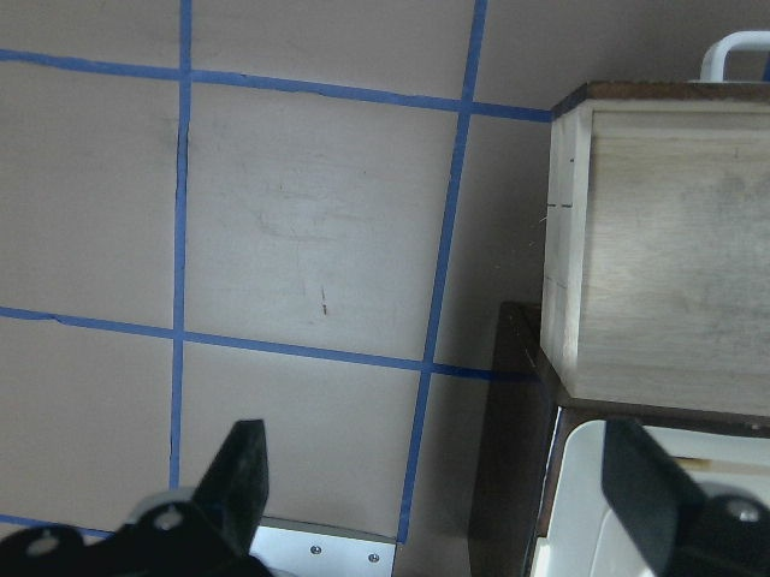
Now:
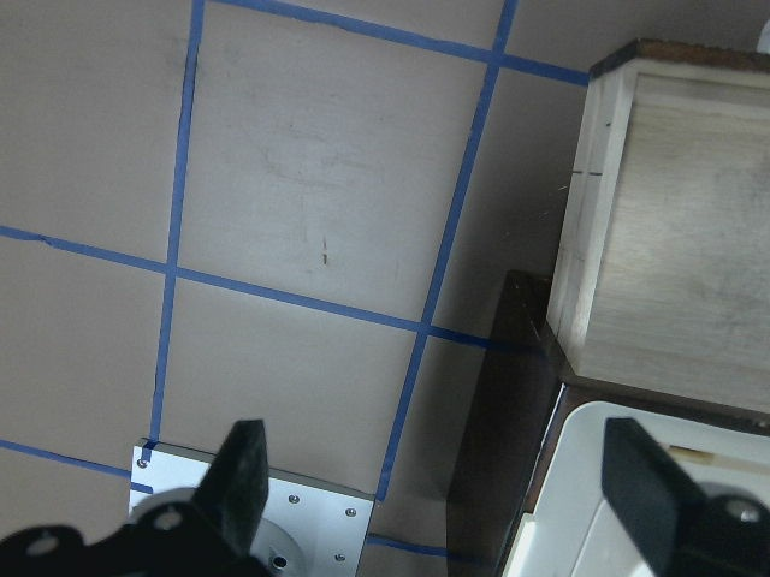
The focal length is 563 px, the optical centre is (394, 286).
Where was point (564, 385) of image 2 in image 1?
[561, 407]
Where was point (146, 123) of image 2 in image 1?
[144, 198]
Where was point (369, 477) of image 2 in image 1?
[389, 520]
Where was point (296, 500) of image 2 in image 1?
[318, 551]
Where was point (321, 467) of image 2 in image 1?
[341, 515]
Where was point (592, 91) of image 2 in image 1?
[555, 131]
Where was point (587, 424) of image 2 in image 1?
[587, 444]
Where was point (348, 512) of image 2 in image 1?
[371, 558]
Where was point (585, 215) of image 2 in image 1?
[562, 245]
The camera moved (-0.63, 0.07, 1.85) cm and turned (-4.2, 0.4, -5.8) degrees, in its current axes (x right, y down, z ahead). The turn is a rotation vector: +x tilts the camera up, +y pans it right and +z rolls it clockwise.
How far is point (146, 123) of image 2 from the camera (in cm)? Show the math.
Same point in image 1: (144, 198)
Lens distortion: small
Without the rotation = (144, 198) rotated by (4.2, -0.4, 5.8) degrees = (148, 129)
Disparity in y = 129 − 123 = 6 px, too small to triangulate
Estimated depth ≈ 47.3 cm
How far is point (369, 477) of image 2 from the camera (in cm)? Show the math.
Same point in image 1: (389, 520)
Lens distortion: small
Without the rotation = (389, 520) rotated by (4.2, -0.4, 5.8) degrees = (364, 471)
Disparity in y = 471 − 477 = -6 px, too small to triangulate
Estimated depth ≈ 57.3 cm
